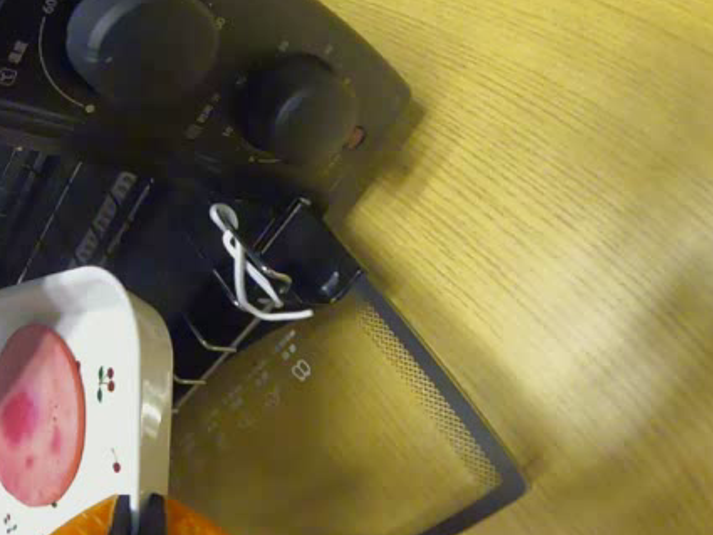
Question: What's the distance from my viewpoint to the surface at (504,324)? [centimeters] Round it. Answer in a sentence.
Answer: I'd estimate 21 cm.

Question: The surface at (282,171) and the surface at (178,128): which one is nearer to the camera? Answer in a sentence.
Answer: It looks like the surface at (178,128) is nearer.

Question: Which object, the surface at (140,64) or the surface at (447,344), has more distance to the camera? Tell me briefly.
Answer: Looks like the surface at (447,344).

